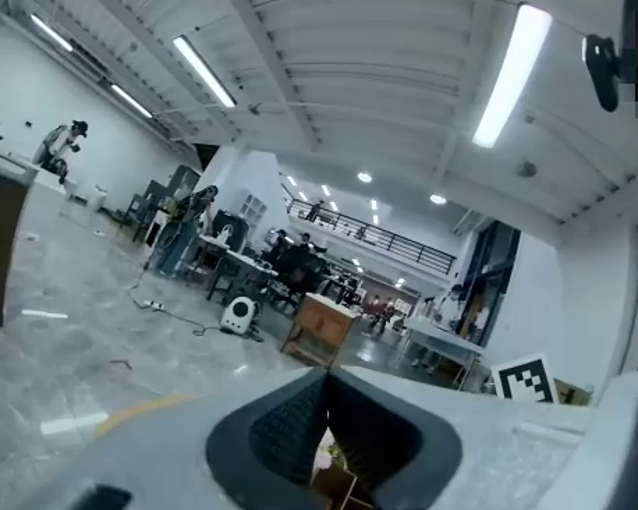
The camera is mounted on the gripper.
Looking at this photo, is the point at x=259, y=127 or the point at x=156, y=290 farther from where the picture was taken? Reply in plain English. Between the point at x=259, y=127 and the point at x=156, y=290, the one lying at greater depth is the point at x=259, y=127.
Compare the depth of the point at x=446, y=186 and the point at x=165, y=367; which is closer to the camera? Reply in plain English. In the depth comparison of the point at x=446, y=186 and the point at x=165, y=367, the closer one is the point at x=165, y=367.
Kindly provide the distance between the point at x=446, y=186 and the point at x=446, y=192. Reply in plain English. distance from the point at x=446, y=186 to the point at x=446, y=192 is roughly 0.10m
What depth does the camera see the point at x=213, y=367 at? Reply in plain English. The range from the camera to the point at x=213, y=367 is 1.44m.
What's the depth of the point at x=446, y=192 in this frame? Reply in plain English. The estimated depth of the point at x=446, y=192 from the camera is 2.46m.
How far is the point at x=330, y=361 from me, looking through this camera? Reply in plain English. Looking through the camera, the point at x=330, y=361 is about 2.28m away.
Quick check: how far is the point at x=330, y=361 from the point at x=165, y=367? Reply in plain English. The point at x=330, y=361 and the point at x=165, y=367 are 1.72m apart.
